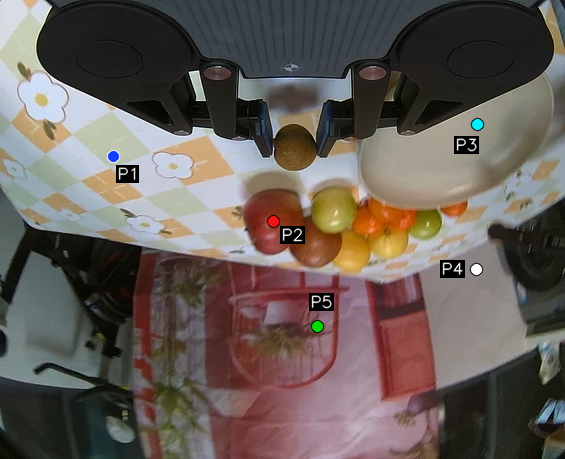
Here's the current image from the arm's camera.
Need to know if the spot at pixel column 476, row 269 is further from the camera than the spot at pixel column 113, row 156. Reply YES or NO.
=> YES
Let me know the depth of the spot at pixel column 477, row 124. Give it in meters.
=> 0.19 meters
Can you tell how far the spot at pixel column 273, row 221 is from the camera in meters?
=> 0.23 meters
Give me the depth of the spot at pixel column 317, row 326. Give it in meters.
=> 0.88 meters
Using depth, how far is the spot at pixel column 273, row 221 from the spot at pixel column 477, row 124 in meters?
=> 0.21 meters
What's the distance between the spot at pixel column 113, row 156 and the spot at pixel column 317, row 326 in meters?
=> 0.87 meters
